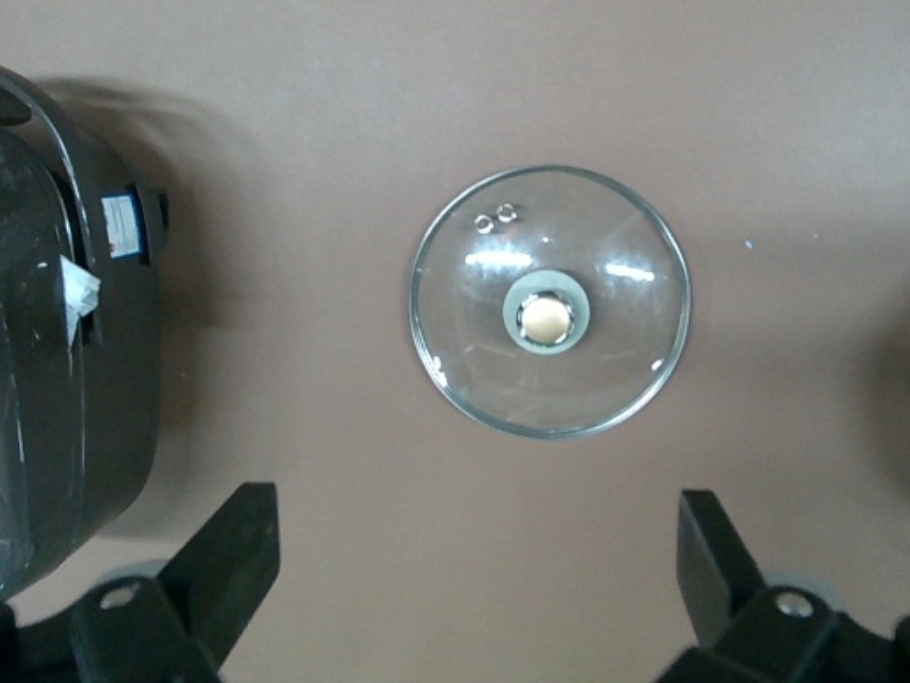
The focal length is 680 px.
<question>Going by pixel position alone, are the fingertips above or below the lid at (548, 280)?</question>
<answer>below</answer>
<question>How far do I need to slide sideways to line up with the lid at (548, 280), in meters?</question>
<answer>0.031 to the right</answer>
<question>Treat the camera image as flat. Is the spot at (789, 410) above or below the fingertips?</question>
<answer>above</answer>
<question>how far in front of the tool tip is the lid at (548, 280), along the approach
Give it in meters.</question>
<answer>0.386</answer>
